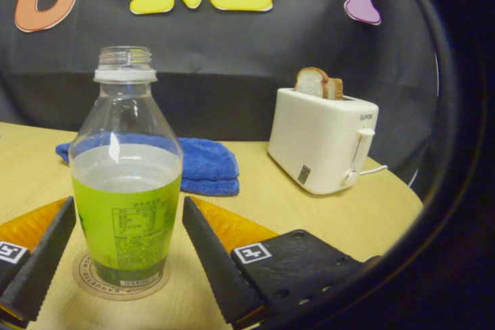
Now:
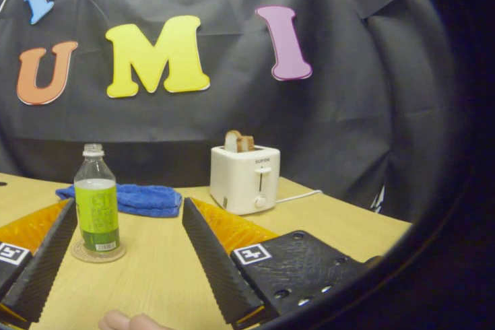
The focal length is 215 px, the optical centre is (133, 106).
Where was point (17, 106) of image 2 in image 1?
[14, 35]
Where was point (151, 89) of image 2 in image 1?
[192, 4]
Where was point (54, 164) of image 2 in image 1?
[60, 106]
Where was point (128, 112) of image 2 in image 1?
[161, 33]
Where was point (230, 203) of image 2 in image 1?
[315, 175]
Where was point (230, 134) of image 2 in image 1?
[308, 72]
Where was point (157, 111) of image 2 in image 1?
[202, 33]
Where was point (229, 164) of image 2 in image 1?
[323, 117]
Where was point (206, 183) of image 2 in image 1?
[264, 141]
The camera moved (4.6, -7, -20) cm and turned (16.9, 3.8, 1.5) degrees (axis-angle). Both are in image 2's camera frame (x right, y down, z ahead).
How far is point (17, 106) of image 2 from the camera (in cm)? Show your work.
Same point in image 1: (14, 35)
Lens distortion: too large to triangulate
Estimated depth: about 91.7 cm
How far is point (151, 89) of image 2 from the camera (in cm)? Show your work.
Same point in image 1: (192, 4)
Lens distortion: too large to triangulate
Estimated depth: about 71.8 cm
